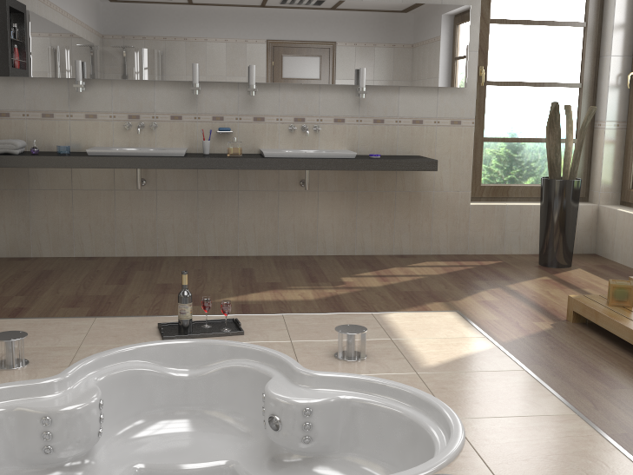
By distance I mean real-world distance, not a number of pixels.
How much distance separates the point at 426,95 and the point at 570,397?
3275 mm

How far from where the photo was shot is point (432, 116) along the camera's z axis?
5.90 meters

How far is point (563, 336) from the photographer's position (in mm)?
3928

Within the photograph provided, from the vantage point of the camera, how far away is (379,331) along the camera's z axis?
3.96m

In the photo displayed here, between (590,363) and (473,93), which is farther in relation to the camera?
(473,93)

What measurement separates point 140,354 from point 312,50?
9.50 feet

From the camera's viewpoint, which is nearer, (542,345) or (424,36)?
(542,345)

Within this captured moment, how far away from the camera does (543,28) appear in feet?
20.0

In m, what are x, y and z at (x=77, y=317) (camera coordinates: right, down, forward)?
(-1.27, 0.43, 4.11)

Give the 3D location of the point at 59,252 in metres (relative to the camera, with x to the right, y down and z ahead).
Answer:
(-1.90, 0.11, 5.71)

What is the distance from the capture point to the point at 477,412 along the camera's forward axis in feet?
9.58

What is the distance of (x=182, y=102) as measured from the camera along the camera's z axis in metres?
5.64

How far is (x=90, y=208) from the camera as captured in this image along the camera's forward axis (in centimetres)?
569

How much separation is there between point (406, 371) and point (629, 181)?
11.6ft

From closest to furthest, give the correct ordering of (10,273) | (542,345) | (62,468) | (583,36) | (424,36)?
(62,468) → (542,345) → (10,273) → (424,36) → (583,36)

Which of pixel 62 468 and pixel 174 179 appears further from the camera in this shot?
pixel 174 179

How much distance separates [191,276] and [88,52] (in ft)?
5.78

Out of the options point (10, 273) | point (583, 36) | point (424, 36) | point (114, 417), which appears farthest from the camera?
point (583, 36)

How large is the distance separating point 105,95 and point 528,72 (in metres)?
3.27

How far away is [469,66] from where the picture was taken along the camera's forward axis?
587cm

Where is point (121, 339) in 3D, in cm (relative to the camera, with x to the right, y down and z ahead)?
(-94, 50, 374)

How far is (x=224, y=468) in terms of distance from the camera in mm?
3340

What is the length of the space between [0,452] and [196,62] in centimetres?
329
